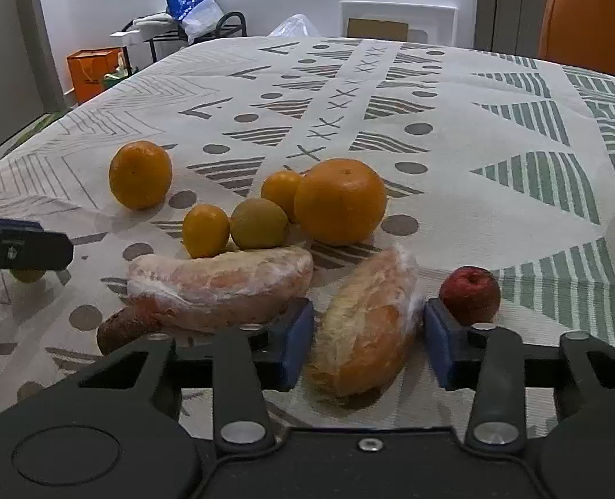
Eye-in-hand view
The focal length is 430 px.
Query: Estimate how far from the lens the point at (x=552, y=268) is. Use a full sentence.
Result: From where the picture was taken, the point at (x=552, y=268) is about 17.8 cm away.
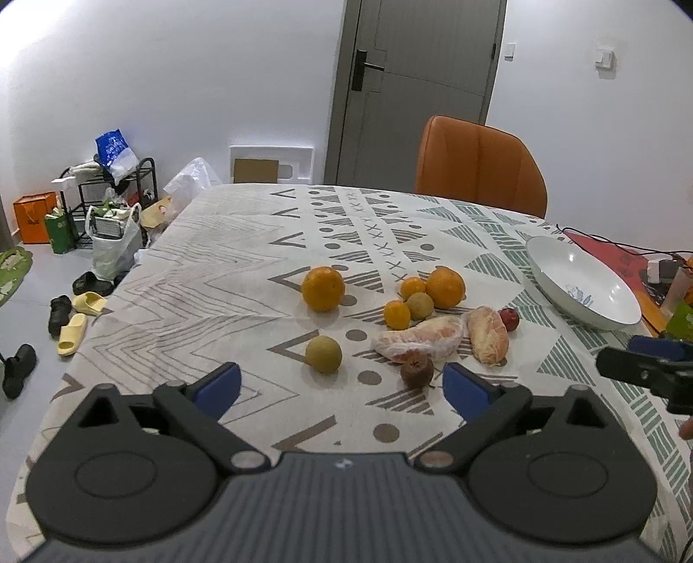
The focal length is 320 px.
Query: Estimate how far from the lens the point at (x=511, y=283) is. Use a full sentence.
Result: From where the picture was taken, the point at (x=511, y=283) is about 37.8 cm away.
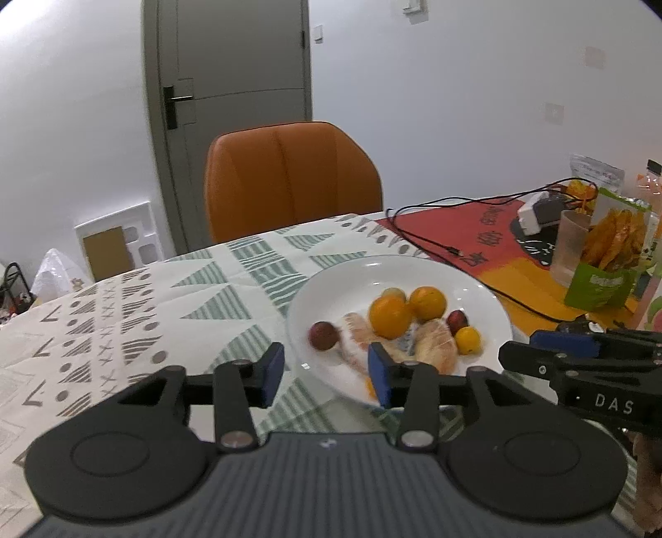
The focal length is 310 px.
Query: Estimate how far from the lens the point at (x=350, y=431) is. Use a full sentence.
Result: From where the picture was taken, the point at (x=350, y=431) is about 21.1 cm away.
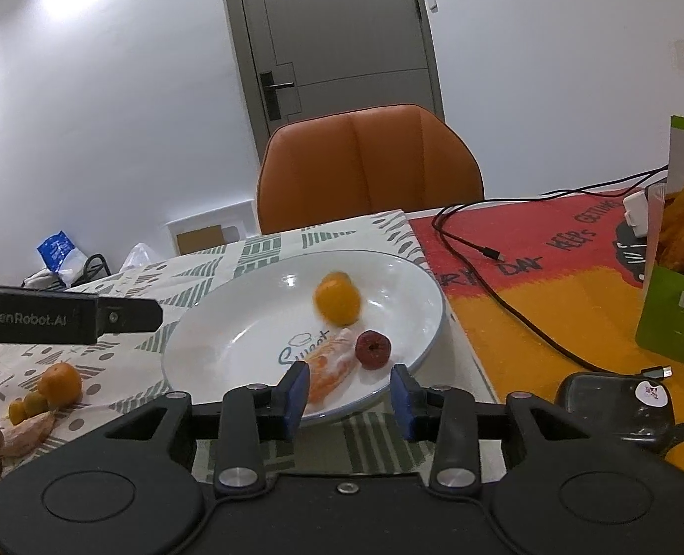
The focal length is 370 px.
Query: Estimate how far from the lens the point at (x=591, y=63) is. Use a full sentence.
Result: From where the picture was taken, the point at (x=591, y=63) is about 56.9 cm away.
